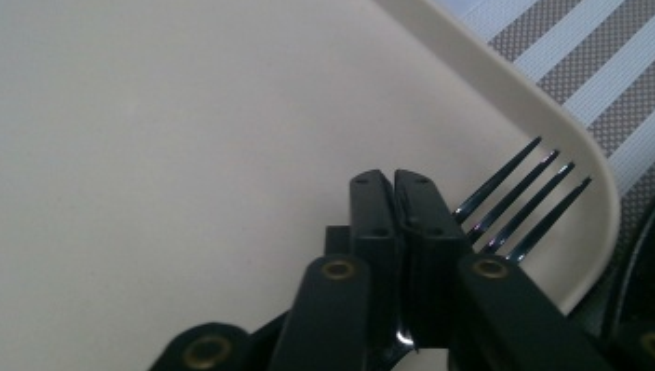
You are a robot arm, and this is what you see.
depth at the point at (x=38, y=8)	159 millimeters
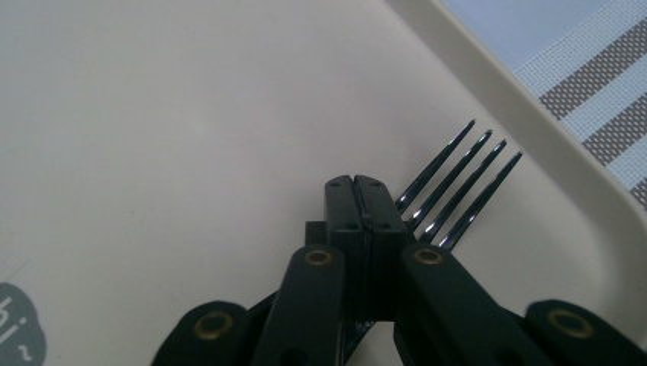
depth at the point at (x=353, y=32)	133 millimeters
